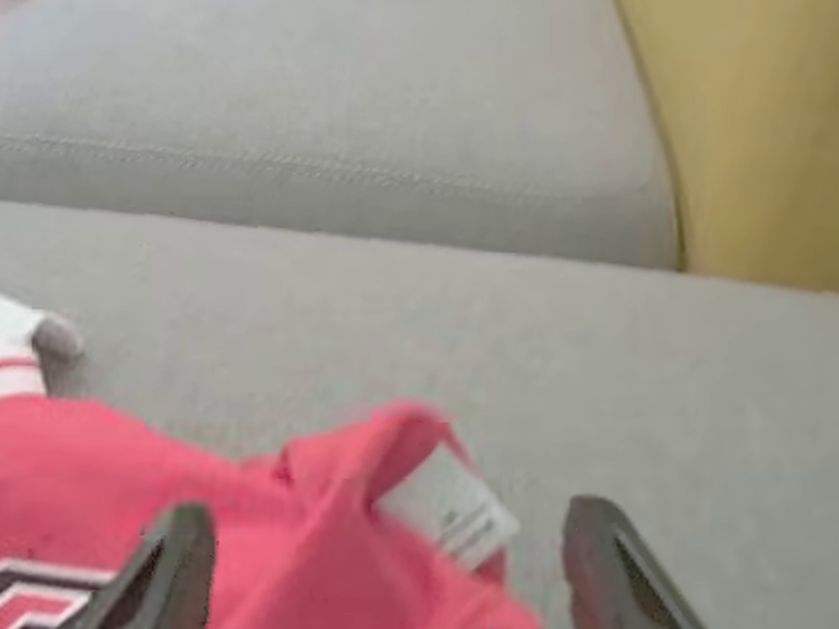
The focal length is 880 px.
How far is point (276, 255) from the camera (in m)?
0.398
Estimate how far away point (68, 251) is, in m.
0.391
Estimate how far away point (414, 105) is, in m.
0.601
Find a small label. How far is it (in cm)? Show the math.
Position in the image: (445, 507)
Edges: (408, 473), (499, 559)
Span in the image = √((499 - 408)² + (559 - 473)²) = 125 px
True span ≈ 3.3 cm
Depth = focal length · true span / span in the image = 880 · 3.3 / 125 = 23.2 cm
